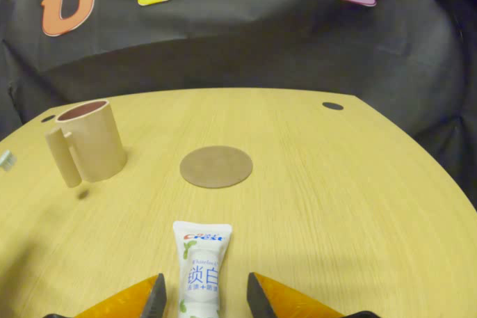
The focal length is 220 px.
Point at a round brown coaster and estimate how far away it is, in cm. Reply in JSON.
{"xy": [217, 166], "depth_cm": 28.6}
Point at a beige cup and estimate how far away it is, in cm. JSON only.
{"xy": [84, 135], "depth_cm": 23.3}
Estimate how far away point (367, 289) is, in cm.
12.9
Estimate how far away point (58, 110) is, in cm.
64.8
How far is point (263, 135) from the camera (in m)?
0.352
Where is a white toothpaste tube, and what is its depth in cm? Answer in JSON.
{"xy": [201, 239], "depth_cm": 18.0}
